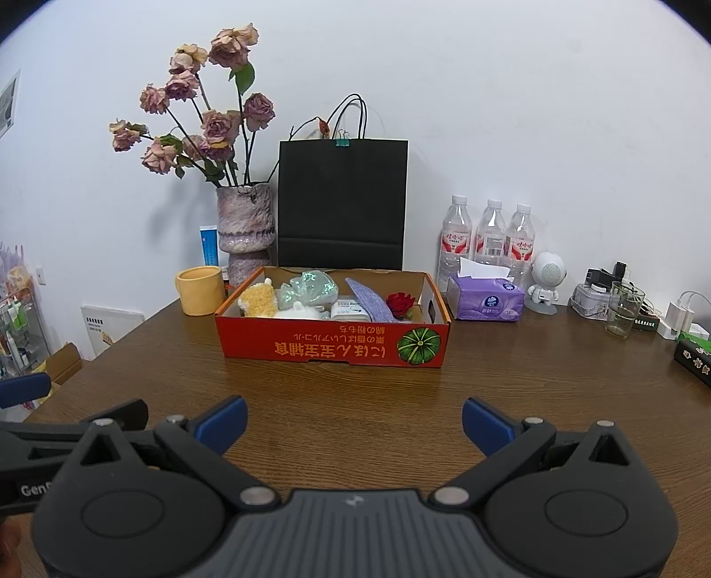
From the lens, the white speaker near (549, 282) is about 24.8 inches away.
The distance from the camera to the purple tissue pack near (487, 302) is 23.0 inches.
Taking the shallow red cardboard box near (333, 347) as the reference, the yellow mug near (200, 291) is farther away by 5.2 inches.
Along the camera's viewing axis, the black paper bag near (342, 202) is 23.5 inches out.
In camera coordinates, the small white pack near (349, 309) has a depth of 20.8 inches.
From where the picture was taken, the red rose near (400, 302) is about 23.2 inches away.
